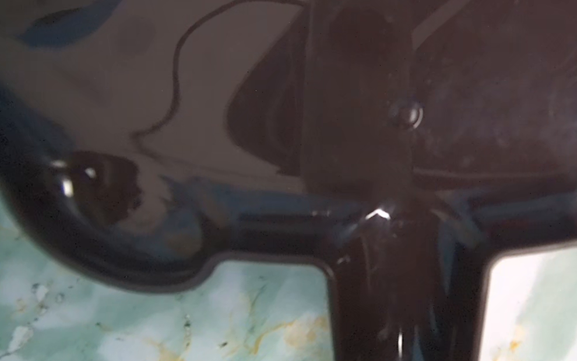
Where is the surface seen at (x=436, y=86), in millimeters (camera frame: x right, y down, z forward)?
(27, -16, 67)

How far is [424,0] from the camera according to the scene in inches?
2.56

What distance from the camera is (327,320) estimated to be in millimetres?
116

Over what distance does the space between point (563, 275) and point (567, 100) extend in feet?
0.206

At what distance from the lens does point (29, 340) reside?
13.0 centimetres

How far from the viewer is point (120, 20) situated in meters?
0.081

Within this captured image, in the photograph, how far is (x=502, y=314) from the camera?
4.23 inches

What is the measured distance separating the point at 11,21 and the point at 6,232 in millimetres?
52

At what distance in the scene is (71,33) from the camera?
83 mm

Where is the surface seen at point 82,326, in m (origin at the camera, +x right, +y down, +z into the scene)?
(-0.052, 0.037, 0.126)

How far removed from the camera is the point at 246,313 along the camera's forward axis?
0.118m

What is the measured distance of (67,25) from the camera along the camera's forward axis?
0.083 metres

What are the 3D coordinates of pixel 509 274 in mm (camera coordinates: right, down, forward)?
(64, 26, 102)

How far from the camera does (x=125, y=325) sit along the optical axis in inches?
4.91
